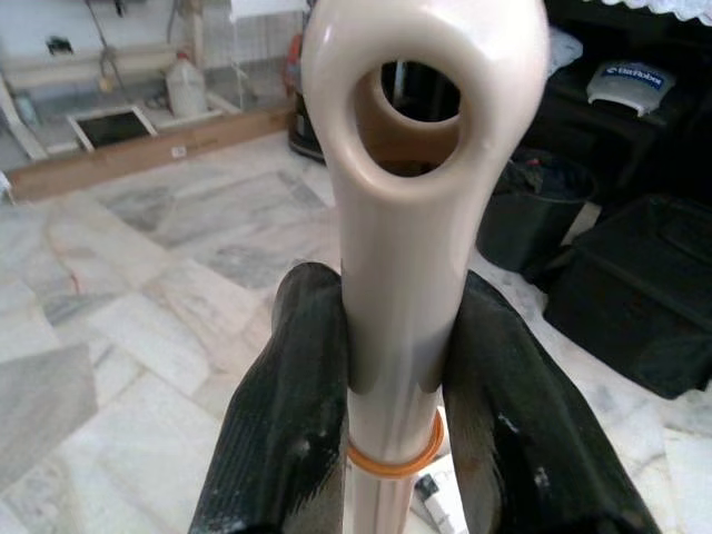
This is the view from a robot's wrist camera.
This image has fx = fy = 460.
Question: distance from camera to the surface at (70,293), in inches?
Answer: 41.8 inches.

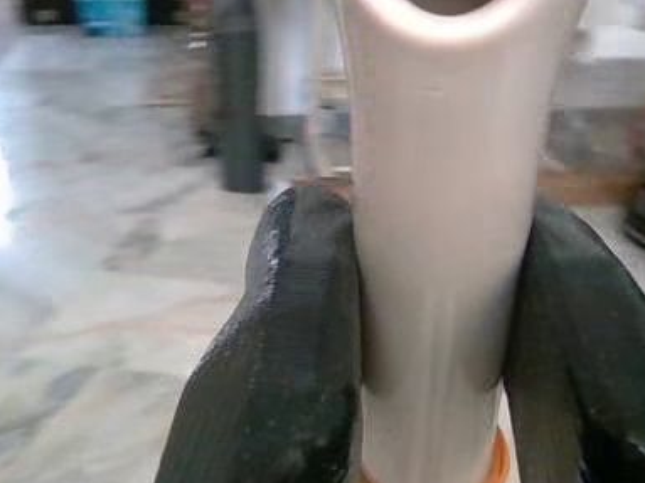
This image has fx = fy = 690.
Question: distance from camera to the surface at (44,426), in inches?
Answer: 44.5 inches.

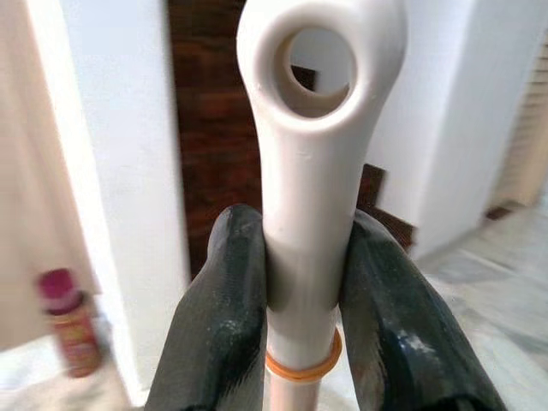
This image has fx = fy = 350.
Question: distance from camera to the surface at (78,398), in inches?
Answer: 33.5 inches.

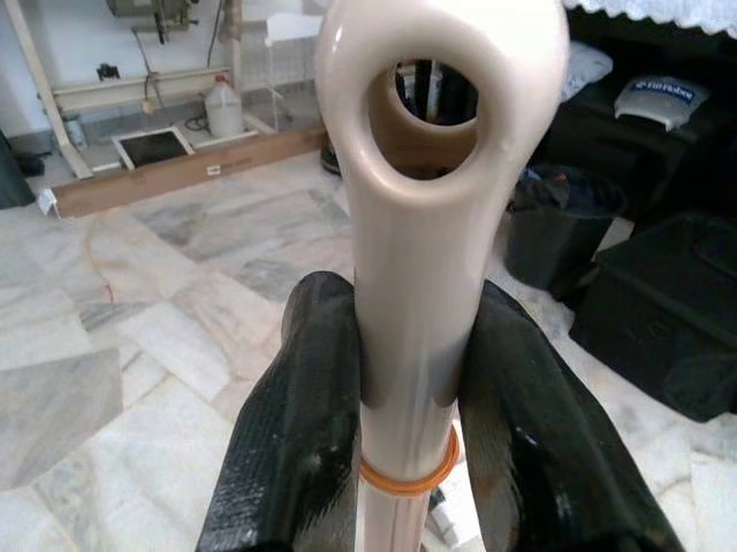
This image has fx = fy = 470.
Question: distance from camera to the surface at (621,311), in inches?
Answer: 39.0 inches.

